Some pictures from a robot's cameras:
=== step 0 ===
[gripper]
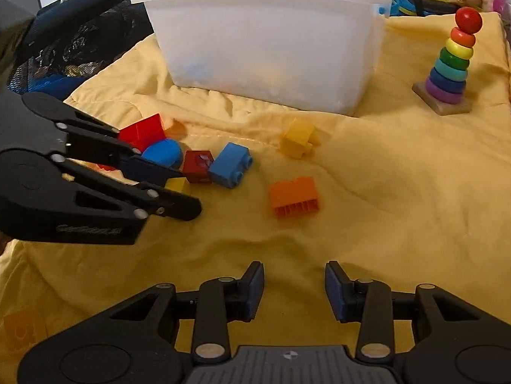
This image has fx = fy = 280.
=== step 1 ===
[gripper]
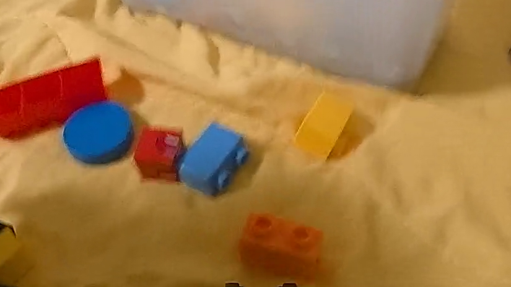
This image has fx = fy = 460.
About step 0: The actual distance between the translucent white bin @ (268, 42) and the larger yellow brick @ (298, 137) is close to 3.6 inches.
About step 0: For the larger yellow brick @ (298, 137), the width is 1.1 inches.
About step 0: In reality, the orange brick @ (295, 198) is 1.3 inches wide.
